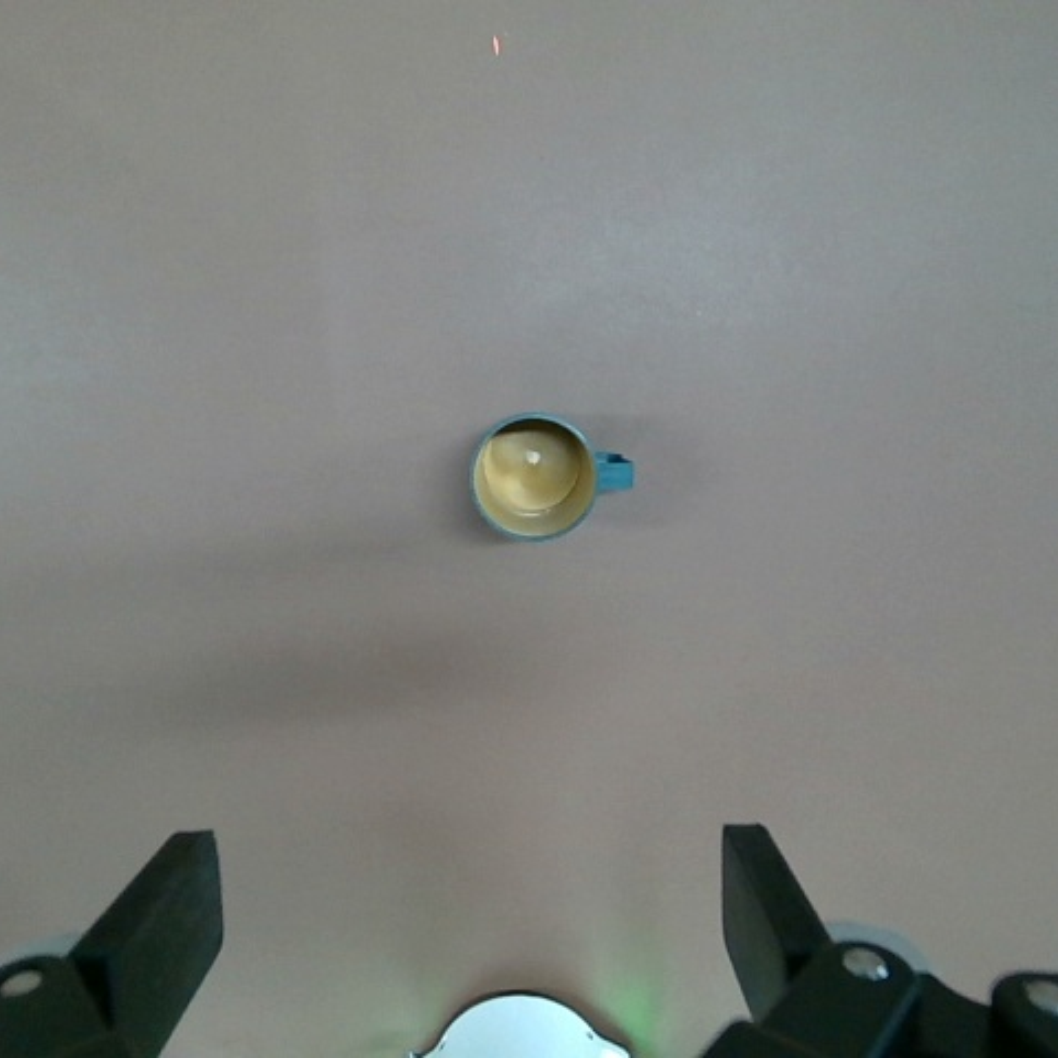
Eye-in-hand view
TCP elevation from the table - 48.5cm
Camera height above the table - 63.5cm
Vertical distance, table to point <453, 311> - 0.0cm
